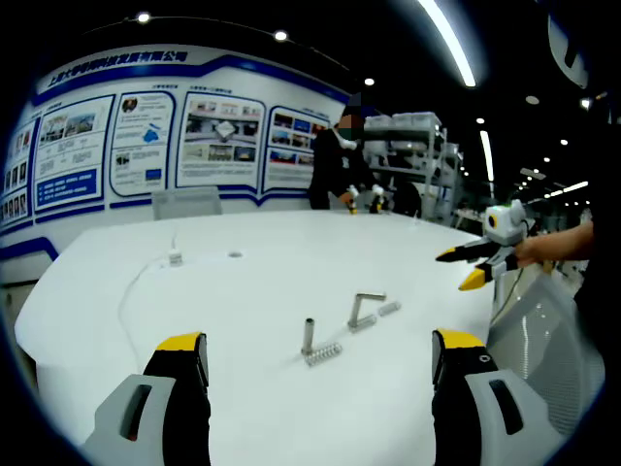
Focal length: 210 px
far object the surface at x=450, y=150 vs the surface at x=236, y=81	The surface at x=450, y=150
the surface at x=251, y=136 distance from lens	203 centimetres
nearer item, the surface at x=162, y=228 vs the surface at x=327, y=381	The surface at x=327, y=381
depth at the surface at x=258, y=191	231 centimetres
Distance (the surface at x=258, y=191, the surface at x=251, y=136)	66 centimetres
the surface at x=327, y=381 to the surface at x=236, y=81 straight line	256 centimetres
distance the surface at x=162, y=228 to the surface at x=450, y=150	368 centimetres
